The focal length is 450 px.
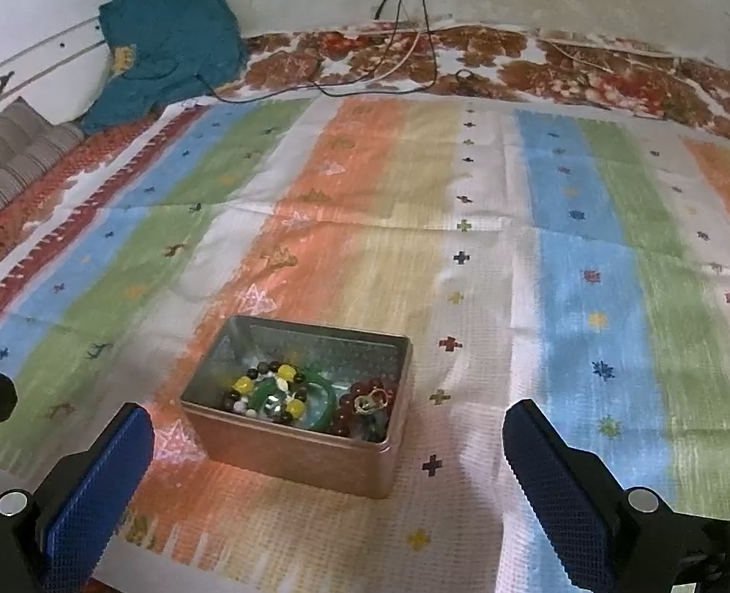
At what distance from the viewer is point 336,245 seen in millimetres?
489

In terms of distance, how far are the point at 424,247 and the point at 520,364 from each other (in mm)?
175

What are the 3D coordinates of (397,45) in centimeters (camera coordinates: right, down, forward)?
(8.8, -60.6, 96.7)

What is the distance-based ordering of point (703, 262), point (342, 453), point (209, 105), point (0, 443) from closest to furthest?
point (342, 453)
point (0, 443)
point (703, 262)
point (209, 105)

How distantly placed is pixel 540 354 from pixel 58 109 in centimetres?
120.8

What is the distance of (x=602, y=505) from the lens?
2.78 inches

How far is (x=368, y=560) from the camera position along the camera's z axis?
245 mm

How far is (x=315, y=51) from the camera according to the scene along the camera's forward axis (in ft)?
3.246

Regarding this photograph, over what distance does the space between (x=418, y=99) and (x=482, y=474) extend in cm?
69.3

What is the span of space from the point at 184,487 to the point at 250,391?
9.7 cm

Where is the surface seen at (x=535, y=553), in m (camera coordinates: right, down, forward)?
(0.111, 0.163, 0.239)

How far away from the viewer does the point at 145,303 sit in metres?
0.432

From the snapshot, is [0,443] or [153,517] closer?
[153,517]

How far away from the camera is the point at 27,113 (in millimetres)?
763

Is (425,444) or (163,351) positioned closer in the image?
(425,444)

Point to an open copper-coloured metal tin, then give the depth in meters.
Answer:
(293, 454), 0.267 meters

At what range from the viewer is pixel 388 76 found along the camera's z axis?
2.856 feet

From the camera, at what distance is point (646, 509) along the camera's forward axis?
6.5cm
